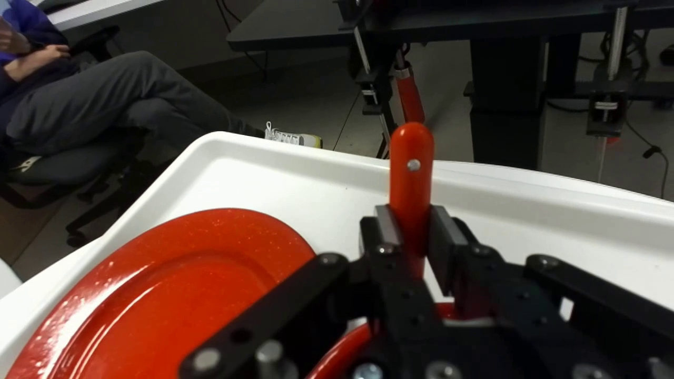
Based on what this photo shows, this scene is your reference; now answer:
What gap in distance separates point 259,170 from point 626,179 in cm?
116.3

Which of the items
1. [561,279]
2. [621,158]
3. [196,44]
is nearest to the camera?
[561,279]

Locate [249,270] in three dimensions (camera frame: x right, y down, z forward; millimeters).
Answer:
(-67, 63, 298)

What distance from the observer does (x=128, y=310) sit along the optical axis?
31.1 centimetres

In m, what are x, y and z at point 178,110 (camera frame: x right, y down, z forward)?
(-0.428, -0.214, 1.050)

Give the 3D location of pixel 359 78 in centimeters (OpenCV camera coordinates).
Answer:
(2.4, -11.2, 38.8)

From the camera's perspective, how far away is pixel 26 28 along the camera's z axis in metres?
1.115

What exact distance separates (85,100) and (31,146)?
22.1cm

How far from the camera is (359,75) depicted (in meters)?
0.392

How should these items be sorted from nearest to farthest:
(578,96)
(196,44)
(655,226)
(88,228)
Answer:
(655,226) → (578,96) → (88,228) → (196,44)

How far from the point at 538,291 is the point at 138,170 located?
1.618 m

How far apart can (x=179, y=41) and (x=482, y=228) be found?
2132 mm

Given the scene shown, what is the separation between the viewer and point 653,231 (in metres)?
0.221

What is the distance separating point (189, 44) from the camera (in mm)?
2041

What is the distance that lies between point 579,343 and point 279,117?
5.996ft

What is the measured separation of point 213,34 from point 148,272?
1985 millimetres

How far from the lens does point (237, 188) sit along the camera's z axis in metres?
0.379

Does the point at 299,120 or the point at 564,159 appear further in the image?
the point at 299,120

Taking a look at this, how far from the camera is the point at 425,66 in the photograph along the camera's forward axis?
1726mm

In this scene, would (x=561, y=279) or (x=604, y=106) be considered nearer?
(x=561, y=279)

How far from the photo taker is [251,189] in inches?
14.64

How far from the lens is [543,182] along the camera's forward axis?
0.932ft

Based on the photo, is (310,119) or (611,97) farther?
(310,119)
